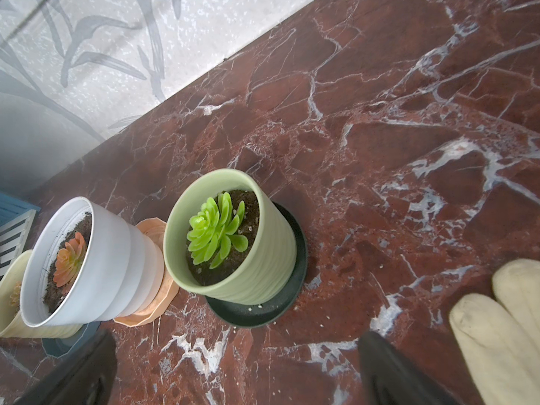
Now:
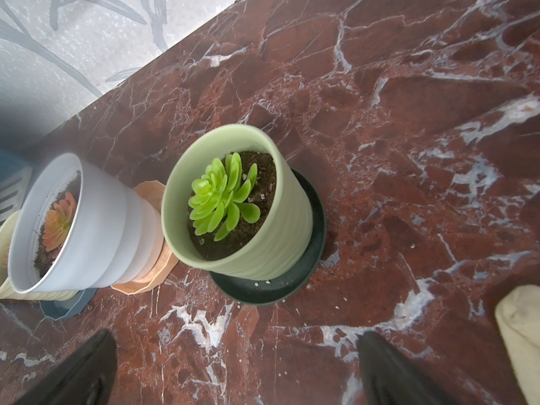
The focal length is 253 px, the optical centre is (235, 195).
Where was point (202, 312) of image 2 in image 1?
[201, 340]
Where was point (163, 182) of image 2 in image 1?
[163, 218]
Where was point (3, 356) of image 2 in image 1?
[1, 402]
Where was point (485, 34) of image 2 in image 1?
[424, 89]
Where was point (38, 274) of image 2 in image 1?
[47, 310]
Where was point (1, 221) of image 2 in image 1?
[5, 262]
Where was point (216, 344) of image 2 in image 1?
[214, 369]
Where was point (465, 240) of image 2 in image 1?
[422, 258]
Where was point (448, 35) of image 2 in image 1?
[397, 90]
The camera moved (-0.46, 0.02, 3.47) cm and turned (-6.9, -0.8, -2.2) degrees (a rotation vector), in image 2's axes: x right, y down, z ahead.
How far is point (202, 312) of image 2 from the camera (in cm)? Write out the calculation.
Match in image 1: (201, 340)
Lens distortion: small, but non-square pixels can throw off triangulation
Estimated depth ≈ 26.3 cm
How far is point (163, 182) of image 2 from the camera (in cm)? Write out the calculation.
Match in image 1: (163, 218)
Lens distortion: small
With the camera's turn undone = (163, 218) rotated by (6.9, 0.8, 2.2) degrees = (167, 185)
Parallax in x = 167 − 163 = 4 px, too small to triangulate
Estimated depth ≈ 36.2 cm
